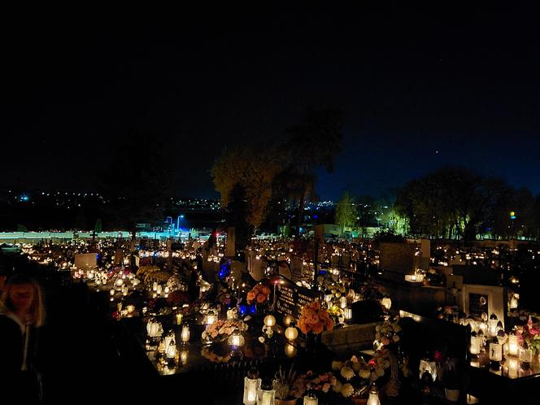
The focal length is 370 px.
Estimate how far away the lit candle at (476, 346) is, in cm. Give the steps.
Endpoints: (476, 335), (475, 354)
True size ≈ 35.7 cm
Apparent size = sqrt((476 - 475)^2 + (354 - 335)^2) = 19 px
Distance from the camera = focal length * true size / apparent size = 370 * 35.7 / 19 = 695.2 cm
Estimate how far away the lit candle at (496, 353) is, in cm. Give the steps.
Endpoints: (495, 343), (495, 361)
True size ≈ 33.2 cm
Apparent size = 361 - 343 = 18 px
Distance from the camera = focal length * true size / apparent size = 370 * 33.2 / 18 = 682.4 cm
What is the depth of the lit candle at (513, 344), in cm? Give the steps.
Endpoints: (513, 334), (513, 355)
True size ≈ 37.5 cm
Apparent size = 355 - 334 = 21 px
Distance from the camera = focal length * true size / apparent size = 370 * 37.5 / 21 = 660.7 cm
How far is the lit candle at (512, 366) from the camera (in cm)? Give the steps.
Endpoints: (512, 357), (514, 378)
True size ≈ 36.1 cm
Apparent size = sqrt((514 - 512)^2 + (378 - 357)^2) = 21 px
Distance from the camera = focal length * true size / apparent size = 370 * 36.1 / 21 = 636.0 cm
